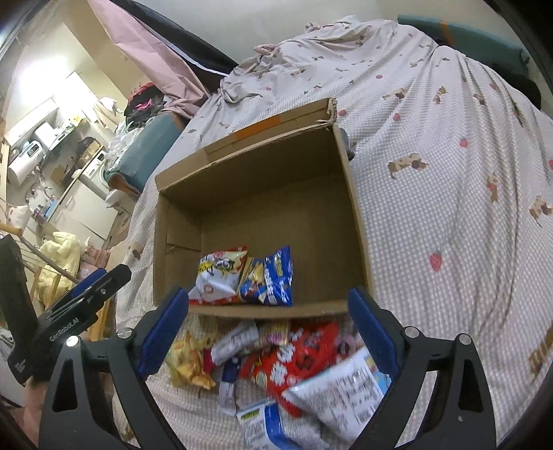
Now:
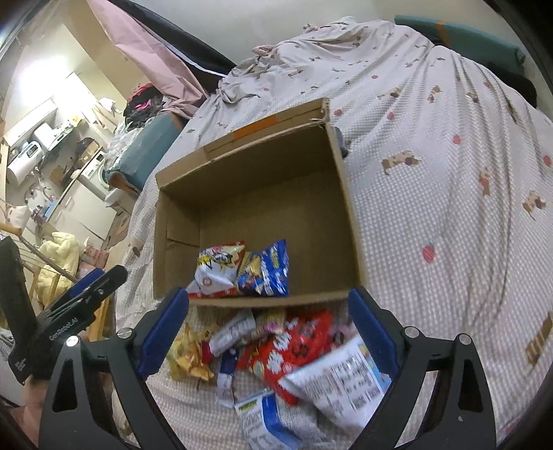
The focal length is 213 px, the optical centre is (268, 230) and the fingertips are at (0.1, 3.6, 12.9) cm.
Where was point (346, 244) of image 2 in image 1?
[353, 252]
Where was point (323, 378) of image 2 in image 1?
[328, 392]
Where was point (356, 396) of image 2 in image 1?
[362, 410]
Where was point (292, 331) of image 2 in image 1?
[296, 342]
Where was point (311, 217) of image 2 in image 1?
[316, 223]
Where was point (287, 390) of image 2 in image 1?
[291, 402]
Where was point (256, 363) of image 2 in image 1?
[259, 373]
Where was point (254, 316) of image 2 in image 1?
[257, 326]
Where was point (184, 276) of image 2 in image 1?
[184, 280]
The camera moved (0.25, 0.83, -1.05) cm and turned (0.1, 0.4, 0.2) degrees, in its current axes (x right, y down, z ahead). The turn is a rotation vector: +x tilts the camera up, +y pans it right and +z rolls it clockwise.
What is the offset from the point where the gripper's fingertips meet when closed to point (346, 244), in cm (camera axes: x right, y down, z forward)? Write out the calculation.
In image 1: (353, 252)
Lens distortion: small
Corrected for the turn = (353, 252) rotated by (-0.1, -0.4, -0.2) degrees = (351, 252)
Parallax in y = 252 - 244 = 8 px, too small to triangulate
Depth ≈ 26.1 cm
Right of the camera ≈ 10.1 cm
Down from the camera ≈ 1.8 cm
Offset = (right, down, depth) - fingertips = (10.1, 1.8, 26.1) - (0.1, 3.6, 12.9) = (10.0, -1.8, 13.2) cm
Would closing now pinch that exact spot? no
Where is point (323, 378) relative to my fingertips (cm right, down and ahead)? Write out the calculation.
In image 1: (328, 392)
Lens distortion: too large to triangulate
Depth ≈ 14.2 cm
Right of the camera ≈ 4.6 cm
Down from the camera ≈ 12.4 cm
Offset = (right, down, depth) - fingertips = (4.6, 12.4, 14.2) - (0.1, 3.6, 12.9) = (4.5, 8.8, 1.3) cm
Would closing now pinch that exact spot? no
